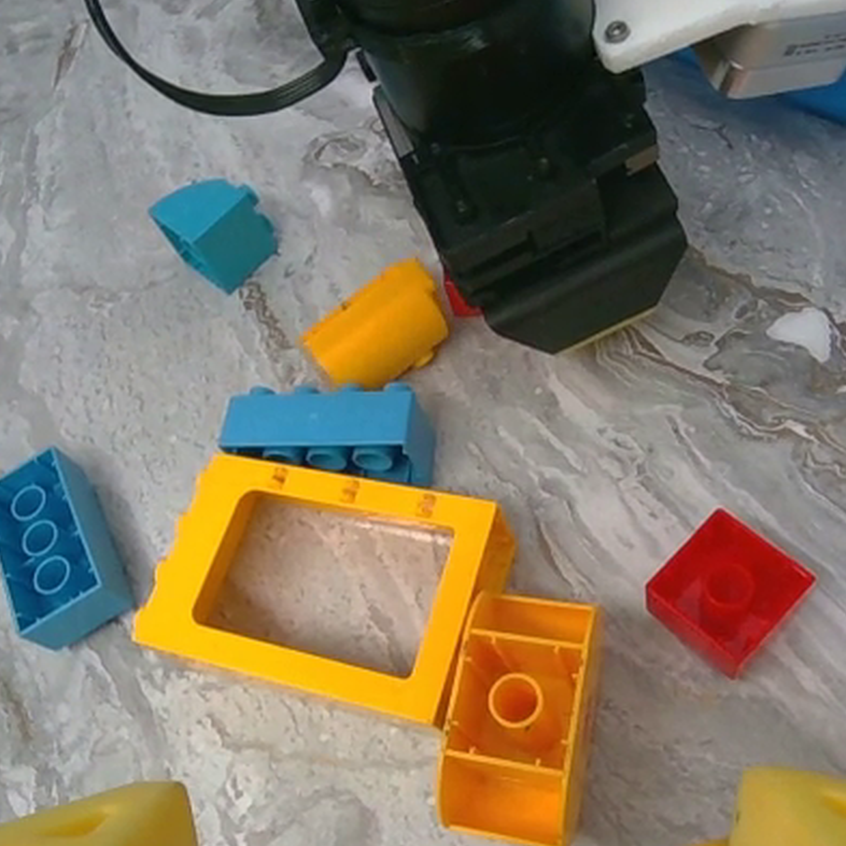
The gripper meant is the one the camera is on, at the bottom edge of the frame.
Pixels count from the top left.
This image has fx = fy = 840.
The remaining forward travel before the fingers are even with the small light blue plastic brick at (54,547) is 18 cm.
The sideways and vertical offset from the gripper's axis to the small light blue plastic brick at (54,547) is 13 cm to the left and 6 cm down.
